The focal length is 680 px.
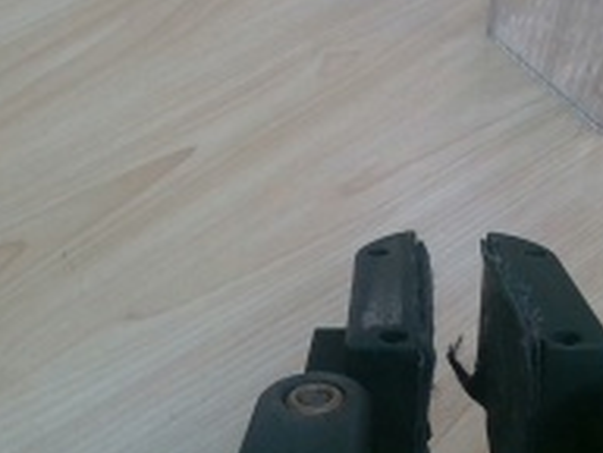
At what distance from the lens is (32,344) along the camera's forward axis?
0.24 metres

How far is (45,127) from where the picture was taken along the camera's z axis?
0.966 feet

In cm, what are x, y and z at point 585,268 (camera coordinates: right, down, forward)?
(10.4, 1.5, 23.8)

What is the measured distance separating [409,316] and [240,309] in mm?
163

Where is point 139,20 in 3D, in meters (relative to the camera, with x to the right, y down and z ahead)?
(-0.071, -0.092, 0.325)

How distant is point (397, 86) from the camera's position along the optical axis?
29.3cm

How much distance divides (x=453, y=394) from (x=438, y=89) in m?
0.13

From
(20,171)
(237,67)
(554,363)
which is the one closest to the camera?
(554,363)

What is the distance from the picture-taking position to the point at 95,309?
247 mm

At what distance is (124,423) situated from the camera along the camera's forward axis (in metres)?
0.22

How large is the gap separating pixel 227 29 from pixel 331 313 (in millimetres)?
149

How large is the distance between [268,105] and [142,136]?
52mm

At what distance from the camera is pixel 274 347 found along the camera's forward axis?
23.3cm

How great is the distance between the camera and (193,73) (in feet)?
1.00

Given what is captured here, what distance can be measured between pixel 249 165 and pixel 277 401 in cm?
20.9

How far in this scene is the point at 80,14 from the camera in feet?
1.08

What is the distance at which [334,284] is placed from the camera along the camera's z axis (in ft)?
0.80

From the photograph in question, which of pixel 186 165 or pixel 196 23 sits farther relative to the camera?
pixel 196 23

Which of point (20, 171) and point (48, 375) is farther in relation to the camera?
point (20, 171)

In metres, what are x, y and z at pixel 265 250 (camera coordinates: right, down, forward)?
(-0.012, 0.009, 0.254)

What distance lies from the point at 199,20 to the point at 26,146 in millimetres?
94

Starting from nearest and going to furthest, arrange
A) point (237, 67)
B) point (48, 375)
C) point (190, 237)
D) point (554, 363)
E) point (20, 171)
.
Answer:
point (554, 363), point (48, 375), point (190, 237), point (20, 171), point (237, 67)
